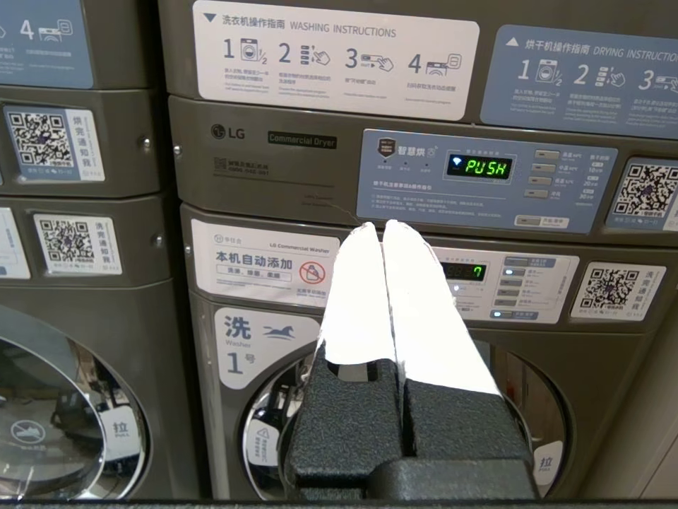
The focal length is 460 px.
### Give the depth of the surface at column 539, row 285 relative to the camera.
approx. 57.2 cm

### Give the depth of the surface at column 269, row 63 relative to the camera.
approx. 46.6 cm

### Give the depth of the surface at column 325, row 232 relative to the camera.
approx. 55.0 cm

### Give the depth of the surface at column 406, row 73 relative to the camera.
approx. 45.8 cm

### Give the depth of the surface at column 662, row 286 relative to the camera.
approx. 58.9 cm

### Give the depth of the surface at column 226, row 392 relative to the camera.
approx. 69.2 cm

